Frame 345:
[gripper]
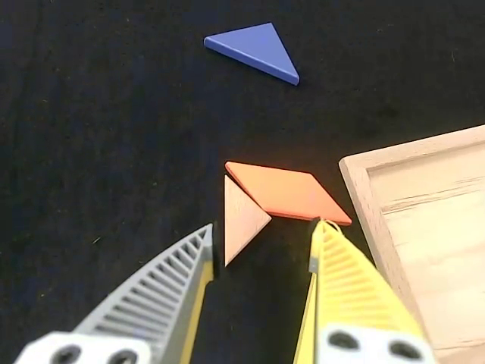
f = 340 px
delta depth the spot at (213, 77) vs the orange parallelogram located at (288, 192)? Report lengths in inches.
1.1
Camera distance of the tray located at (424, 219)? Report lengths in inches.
7.7
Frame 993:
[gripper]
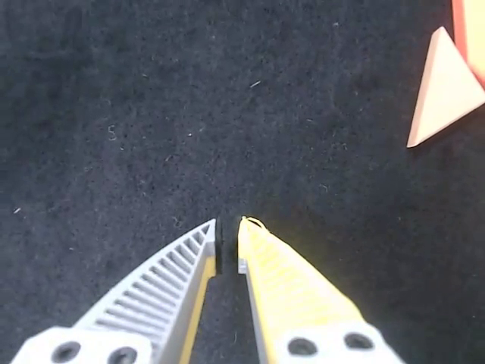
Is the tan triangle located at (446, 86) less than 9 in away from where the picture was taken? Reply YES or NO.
YES
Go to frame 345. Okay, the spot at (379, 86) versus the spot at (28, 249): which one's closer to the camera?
spot at (28, 249)
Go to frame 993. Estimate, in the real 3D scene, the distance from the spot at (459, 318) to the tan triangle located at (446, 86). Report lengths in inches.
3.6
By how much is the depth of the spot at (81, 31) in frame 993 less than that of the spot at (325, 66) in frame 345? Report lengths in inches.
3.2
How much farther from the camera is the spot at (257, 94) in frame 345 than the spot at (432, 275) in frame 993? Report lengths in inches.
3.0
